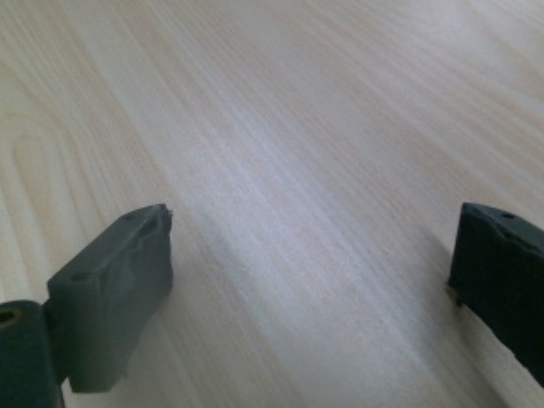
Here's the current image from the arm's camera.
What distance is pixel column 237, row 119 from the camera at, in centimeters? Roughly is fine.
Roughly 13 cm
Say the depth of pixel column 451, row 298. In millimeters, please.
Roughly 100 mm
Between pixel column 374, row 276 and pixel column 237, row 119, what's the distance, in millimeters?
Roughly 71 mm
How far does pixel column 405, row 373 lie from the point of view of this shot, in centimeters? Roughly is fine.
Roughly 9 cm
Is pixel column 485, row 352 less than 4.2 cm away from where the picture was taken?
Nope
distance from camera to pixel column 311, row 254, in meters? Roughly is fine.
Roughly 0.11 m
